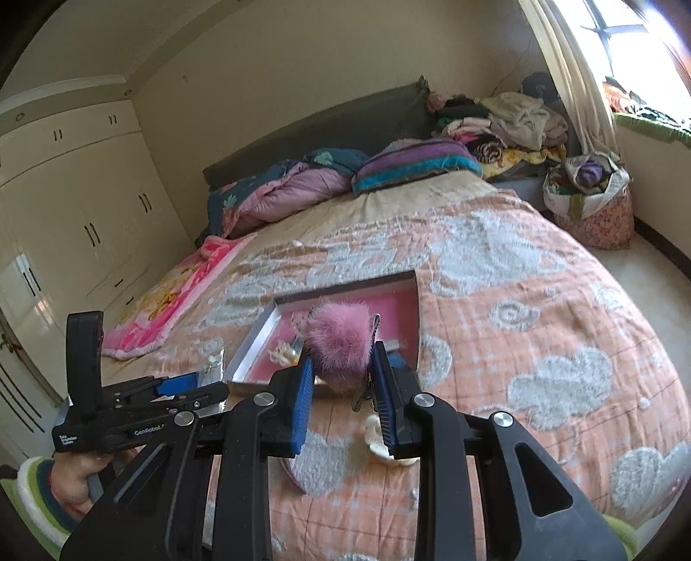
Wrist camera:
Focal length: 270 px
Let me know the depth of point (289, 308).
548 mm
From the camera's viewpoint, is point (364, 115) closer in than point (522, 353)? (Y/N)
N
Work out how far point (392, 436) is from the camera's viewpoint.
67 mm
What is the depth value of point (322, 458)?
258 mm
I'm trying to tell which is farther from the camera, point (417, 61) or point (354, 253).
point (417, 61)
